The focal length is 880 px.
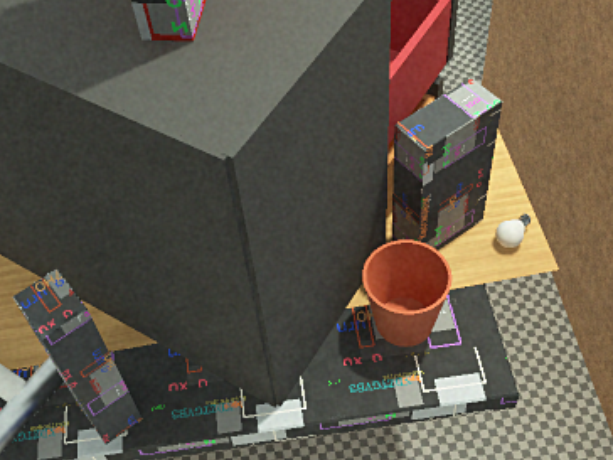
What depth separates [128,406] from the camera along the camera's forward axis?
77.3 centimetres

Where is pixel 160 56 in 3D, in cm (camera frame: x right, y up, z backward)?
(-9.7, 11.6, -58.1)

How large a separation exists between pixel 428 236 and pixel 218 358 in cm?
23.6

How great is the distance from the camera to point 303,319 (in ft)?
2.50

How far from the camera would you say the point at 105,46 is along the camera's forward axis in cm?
59.1

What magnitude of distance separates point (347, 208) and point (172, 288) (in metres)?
0.16

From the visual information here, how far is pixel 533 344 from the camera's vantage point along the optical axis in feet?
5.21

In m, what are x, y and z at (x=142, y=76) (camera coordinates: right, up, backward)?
(-0.108, 0.101, -0.571)

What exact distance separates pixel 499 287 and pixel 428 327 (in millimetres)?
891

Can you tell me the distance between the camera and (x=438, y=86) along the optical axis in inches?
34.66

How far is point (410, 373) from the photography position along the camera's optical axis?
0.81 metres

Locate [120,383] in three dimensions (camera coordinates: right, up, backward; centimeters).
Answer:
(-15.8, -13.0, -73.9)

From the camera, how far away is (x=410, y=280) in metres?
0.84

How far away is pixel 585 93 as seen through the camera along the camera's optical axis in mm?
1364

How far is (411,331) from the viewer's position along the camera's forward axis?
2.612 ft

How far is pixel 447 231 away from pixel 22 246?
42.1 centimetres
